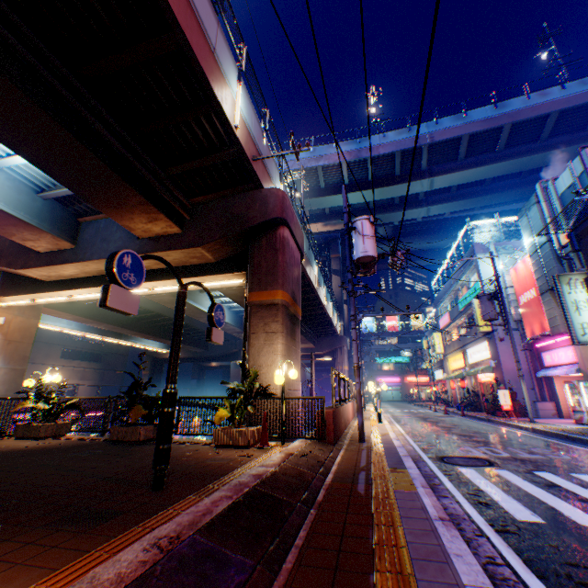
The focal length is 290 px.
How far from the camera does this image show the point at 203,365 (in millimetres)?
61281

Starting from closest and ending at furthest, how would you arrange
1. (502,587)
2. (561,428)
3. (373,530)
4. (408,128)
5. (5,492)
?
(502,587) → (373,530) → (5,492) → (561,428) → (408,128)

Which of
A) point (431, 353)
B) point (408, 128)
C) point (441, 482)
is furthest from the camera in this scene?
point (431, 353)

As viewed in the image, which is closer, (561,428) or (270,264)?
(270,264)

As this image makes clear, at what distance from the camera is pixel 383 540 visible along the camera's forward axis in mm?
3121

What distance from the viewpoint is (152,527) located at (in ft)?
9.90

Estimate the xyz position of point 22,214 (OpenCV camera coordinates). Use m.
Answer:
(-10.37, -3.04, 11.23)

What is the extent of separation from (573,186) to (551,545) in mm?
17956

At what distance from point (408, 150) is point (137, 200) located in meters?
28.3

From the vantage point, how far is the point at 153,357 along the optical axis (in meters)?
48.0

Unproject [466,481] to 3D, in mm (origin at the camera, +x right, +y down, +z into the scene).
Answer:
(3474, 3789, 5930)

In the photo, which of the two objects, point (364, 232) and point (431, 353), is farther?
point (431, 353)

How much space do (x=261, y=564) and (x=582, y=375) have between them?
65.0ft

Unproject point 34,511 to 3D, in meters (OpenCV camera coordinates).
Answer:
(-3.08, 2.58, 3.48)

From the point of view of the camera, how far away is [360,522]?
358 centimetres

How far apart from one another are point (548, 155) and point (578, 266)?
20930 mm

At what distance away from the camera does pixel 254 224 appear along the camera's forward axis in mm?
11312

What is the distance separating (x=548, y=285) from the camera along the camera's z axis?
1658 centimetres

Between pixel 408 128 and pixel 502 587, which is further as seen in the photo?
pixel 408 128

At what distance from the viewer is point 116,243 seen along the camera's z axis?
12742mm

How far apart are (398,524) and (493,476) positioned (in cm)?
432

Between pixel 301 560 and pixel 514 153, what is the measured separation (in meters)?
37.7

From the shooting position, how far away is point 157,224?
11609 millimetres
